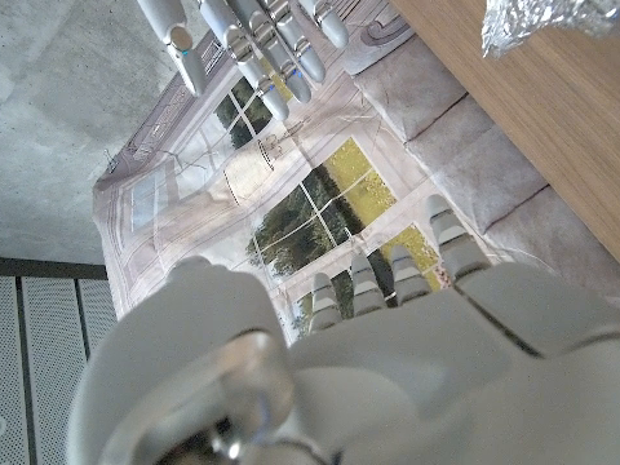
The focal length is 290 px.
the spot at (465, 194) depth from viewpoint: 415 millimetres
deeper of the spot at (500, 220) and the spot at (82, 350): The spot at (82, 350)
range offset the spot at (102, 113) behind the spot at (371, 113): 451 millimetres
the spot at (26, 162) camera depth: 1002 millimetres
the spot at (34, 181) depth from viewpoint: 1059 millimetres
